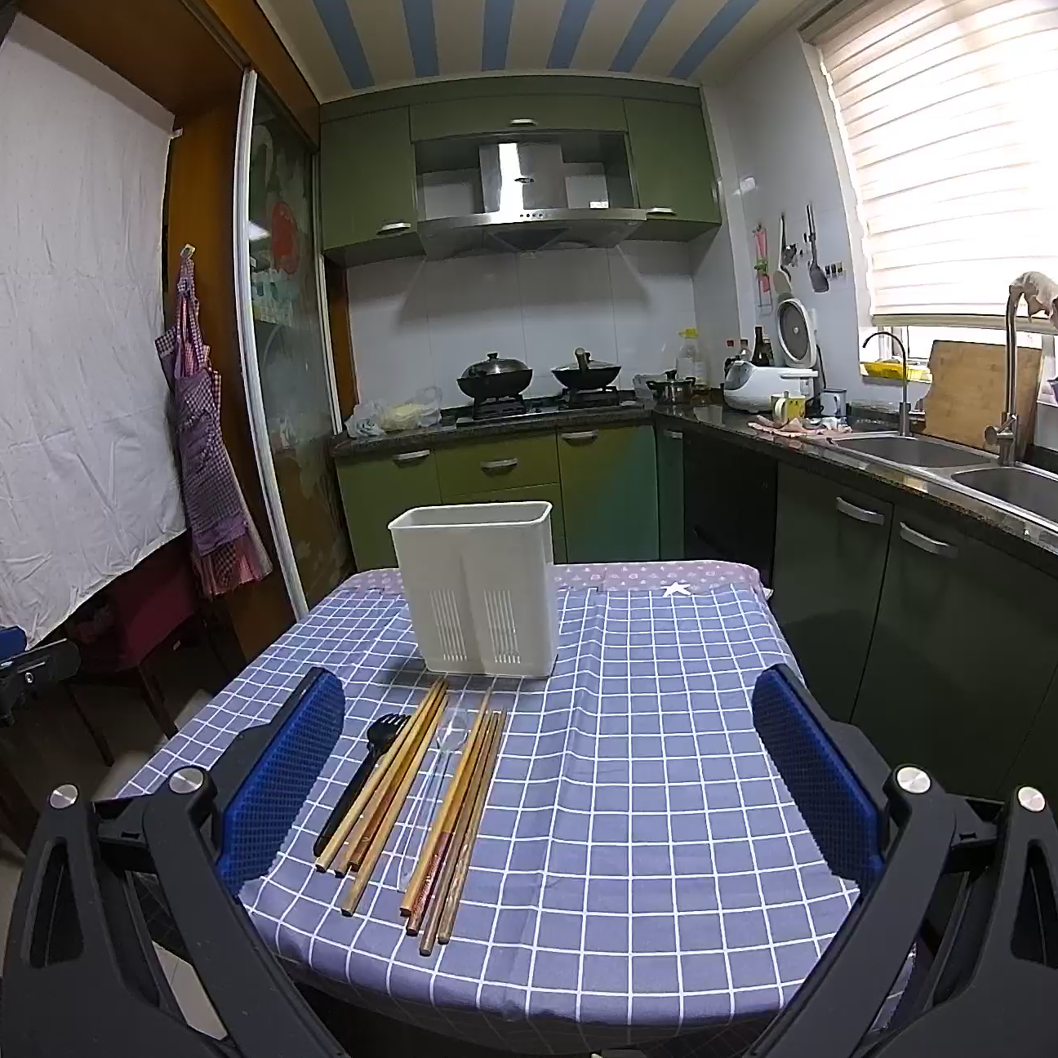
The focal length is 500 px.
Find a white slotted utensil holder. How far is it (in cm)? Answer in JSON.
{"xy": [482, 592], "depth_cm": 44.6}
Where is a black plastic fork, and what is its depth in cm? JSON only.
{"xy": [382, 737], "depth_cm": 38.9}
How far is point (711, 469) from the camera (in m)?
1.493
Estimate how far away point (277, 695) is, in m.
0.462
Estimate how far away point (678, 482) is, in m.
1.792
